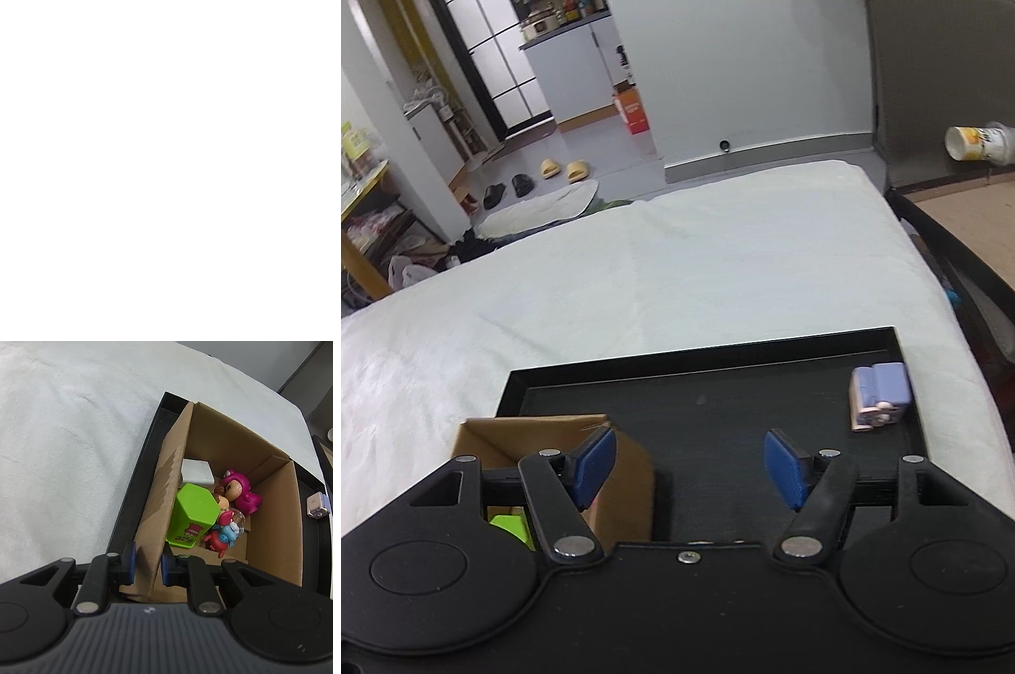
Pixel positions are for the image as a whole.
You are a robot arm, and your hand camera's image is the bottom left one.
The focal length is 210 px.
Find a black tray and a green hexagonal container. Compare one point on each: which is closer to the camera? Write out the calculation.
Black tray: pixel (140, 478), depth ~ 25.5 cm
Green hexagonal container: pixel (193, 514), depth ~ 18.6 cm
Comparison: 18.6 < 25.5
Closer: green hexagonal container
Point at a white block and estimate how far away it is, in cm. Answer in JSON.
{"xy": [197, 474], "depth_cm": 24.9}
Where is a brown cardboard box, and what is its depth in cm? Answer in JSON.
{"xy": [274, 522], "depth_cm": 21.9}
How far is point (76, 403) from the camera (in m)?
0.285
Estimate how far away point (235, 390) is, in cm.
44.8
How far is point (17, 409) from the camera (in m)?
0.254
